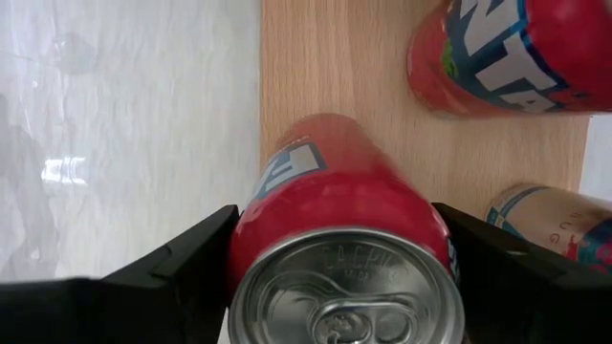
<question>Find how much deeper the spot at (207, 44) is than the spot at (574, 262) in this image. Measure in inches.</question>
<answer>6.1 inches</answer>
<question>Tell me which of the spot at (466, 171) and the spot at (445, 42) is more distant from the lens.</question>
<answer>The spot at (466, 171)</answer>
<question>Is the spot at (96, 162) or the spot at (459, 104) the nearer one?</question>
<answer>The spot at (459, 104)</answer>
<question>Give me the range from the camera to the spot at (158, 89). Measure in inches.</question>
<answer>9.1 inches</answer>
